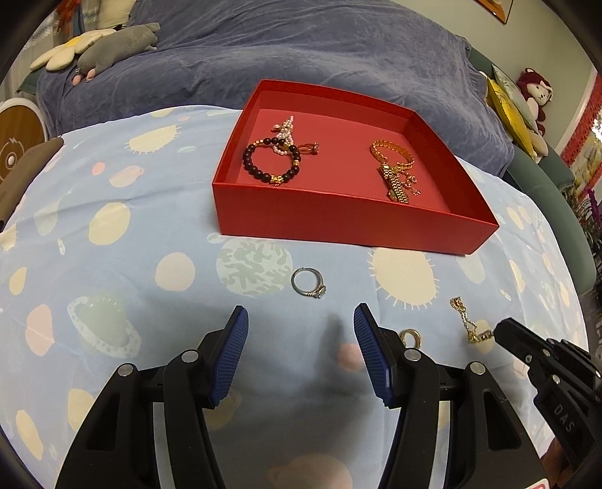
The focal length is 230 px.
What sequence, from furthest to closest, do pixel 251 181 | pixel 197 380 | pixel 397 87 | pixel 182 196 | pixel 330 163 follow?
pixel 397 87, pixel 330 163, pixel 251 181, pixel 182 196, pixel 197 380

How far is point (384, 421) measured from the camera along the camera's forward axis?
0.356ft

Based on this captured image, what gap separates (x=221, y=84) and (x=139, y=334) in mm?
725

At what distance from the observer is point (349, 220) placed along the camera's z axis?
0.503 ft

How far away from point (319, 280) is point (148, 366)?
12.4 cm

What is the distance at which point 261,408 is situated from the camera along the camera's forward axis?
10.5 centimetres

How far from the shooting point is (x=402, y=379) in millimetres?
68

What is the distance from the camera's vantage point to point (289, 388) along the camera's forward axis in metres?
0.114

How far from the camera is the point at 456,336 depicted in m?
0.149

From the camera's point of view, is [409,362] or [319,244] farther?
[319,244]

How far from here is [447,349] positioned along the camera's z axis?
142 mm

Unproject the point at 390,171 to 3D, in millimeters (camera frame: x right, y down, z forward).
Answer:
(98, -91, 236)

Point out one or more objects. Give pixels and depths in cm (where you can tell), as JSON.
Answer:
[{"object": "thin gold chain", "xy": [466, 319]}, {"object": "red box", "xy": [338, 221], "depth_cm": 15.5}, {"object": "dark bead bracelet", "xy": [271, 161]}, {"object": "pale blue cloth", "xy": [113, 263], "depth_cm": 13.0}, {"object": "silver ring", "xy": [309, 283]}, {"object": "gold hoop earring", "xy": [410, 337]}]

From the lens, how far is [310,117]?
0.955 feet

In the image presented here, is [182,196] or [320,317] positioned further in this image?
[182,196]

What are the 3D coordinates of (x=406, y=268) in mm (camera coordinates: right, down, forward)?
(85, 12, 177)

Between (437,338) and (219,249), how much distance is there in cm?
17.4

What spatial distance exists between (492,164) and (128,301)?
1250 millimetres
